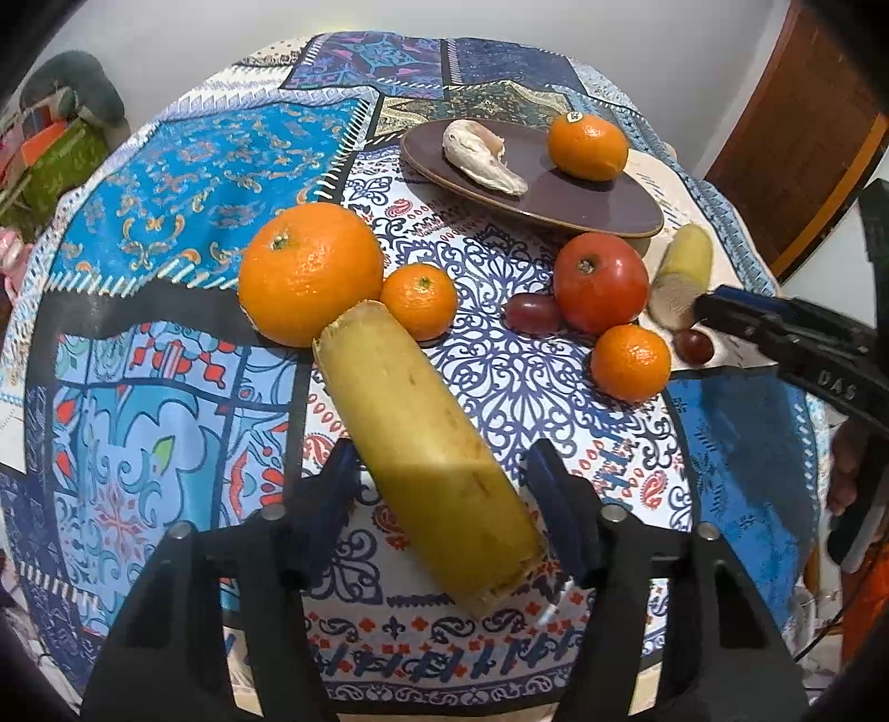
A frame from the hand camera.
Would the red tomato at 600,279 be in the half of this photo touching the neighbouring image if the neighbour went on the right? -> Yes.
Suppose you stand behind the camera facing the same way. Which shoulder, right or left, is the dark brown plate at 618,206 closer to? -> Right.
